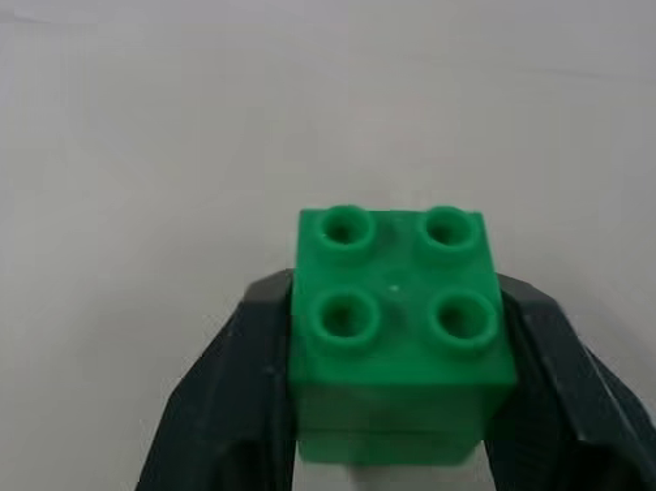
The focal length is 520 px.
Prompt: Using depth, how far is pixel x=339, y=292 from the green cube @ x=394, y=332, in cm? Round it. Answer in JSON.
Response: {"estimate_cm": 1}

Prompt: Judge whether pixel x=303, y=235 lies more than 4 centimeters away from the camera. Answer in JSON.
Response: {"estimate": true}

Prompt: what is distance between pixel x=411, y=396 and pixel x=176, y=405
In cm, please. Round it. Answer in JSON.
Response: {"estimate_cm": 3}

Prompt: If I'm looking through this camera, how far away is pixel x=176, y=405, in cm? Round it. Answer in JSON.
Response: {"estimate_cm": 6}

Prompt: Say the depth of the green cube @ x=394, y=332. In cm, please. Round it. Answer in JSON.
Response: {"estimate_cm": 7}

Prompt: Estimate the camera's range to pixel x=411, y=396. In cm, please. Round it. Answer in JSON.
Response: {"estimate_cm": 7}

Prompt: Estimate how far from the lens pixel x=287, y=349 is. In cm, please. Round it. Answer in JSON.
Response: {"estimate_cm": 7}

